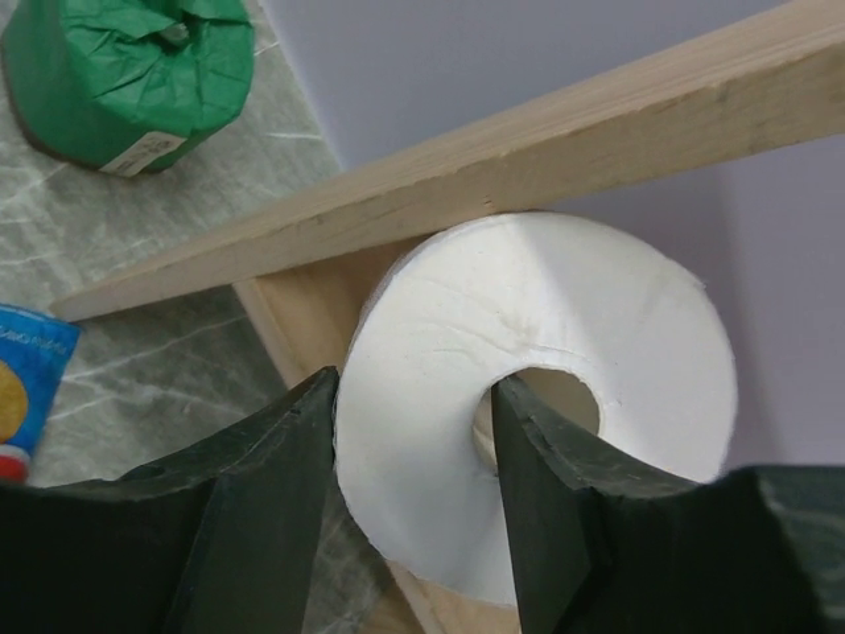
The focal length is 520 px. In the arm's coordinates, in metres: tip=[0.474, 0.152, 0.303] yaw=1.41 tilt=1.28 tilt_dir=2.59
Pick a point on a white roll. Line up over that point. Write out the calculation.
White roll: pixel (568, 303)
Where the gripper would land: (413, 378)
Gap right in the image ≈ 0.007 m
Gap up in the image ≈ 0.016 m
Image right, in the arm's axes = (cos(yaw), sin(yaw)) = (cos(1.41), sin(1.41)) = (0.160, 0.987)
Image up, in the arm's axes = (-sin(yaw), cos(yaw)) = (-0.987, 0.160)
Move = gap right * image right + gap up * image up = 0.007 * (0.160, 0.987) + 0.016 * (-0.987, 0.160) = (-0.015, 0.009) m
Goal = tip + move = (0.474, 0.152) + (-0.015, 0.009) = (0.459, 0.161) m
Distance to move = sqrt((-0.015)^2 + 0.009^2) = 0.017 m
Lined up already (within 0.02 m)? 0.017 < 0.02, so yes
